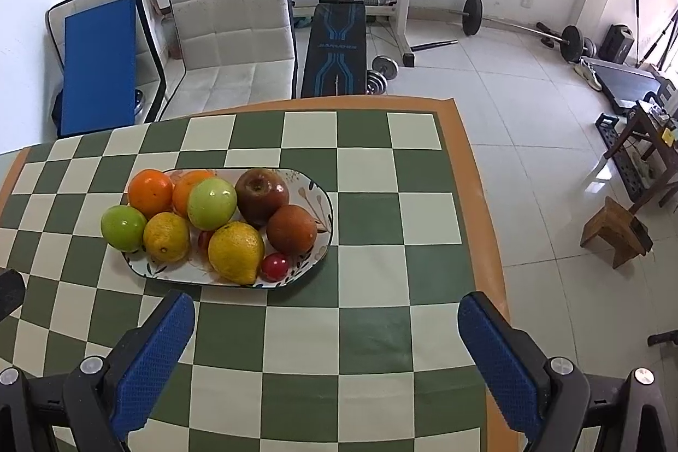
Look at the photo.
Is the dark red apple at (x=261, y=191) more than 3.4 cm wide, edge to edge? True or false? true
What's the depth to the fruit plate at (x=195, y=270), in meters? ~0.379 m
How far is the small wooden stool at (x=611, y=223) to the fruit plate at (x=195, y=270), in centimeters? ~146.9 cm
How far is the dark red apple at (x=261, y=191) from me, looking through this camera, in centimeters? ~37.5 cm
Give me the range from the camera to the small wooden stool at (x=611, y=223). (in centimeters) ~100.5 cm
